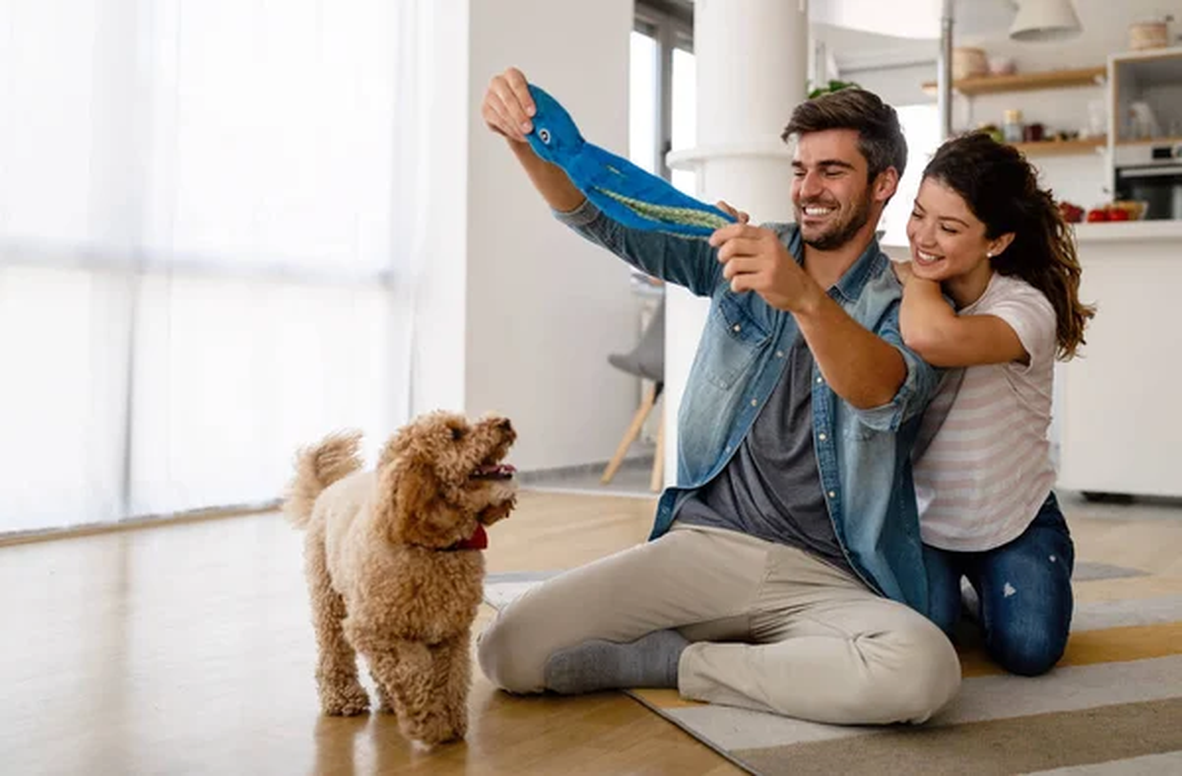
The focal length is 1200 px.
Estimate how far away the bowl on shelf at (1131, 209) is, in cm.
445.7
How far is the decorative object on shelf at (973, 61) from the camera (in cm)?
732.8
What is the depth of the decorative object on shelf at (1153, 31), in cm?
657.8
